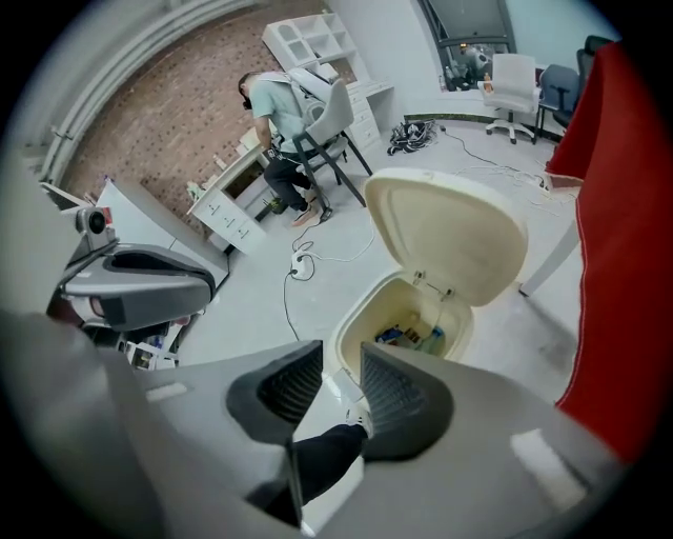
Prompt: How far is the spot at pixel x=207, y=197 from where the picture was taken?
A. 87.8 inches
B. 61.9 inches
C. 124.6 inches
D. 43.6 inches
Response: D. 43.6 inches

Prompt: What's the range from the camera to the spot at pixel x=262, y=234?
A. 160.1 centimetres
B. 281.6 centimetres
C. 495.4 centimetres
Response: A. 160.1 centimetres

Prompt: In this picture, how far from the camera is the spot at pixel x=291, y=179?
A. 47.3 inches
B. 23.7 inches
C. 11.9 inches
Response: A. 47.3 inches

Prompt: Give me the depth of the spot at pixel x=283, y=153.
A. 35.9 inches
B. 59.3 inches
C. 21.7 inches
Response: A. 35.9 inches

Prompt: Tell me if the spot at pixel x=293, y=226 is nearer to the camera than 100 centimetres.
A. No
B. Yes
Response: A. No

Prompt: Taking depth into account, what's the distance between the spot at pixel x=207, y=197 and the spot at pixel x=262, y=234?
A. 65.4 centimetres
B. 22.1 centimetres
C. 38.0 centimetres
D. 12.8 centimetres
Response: A. 65.4 centimetres

